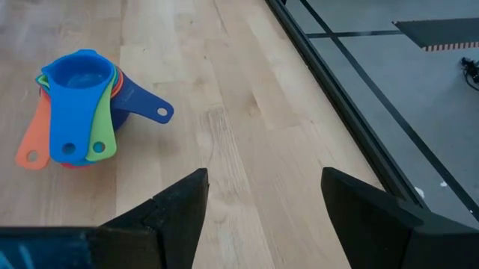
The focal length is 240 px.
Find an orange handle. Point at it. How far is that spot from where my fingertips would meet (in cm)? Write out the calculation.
Where the fingertips would meet: pixel (263, 177), depth ≈ 10.9 cm
Orange handle: pixel (35, 163), depth ≈ 21.0 cm
Forward = object depth − fingertip depth = 21.0 − 10.9 = 10.1 cm
Right of the fingertips ≈ -18.9 cm
Down from the fingertips ≈ 0.5 cm
Total distance = √(forward² + right² + down²) = √(10.1² + (-18.9)² + 0.5²) = 21.4 cm
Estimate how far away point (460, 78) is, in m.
1.951
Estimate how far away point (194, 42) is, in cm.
42.0
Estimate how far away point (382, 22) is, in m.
2.379
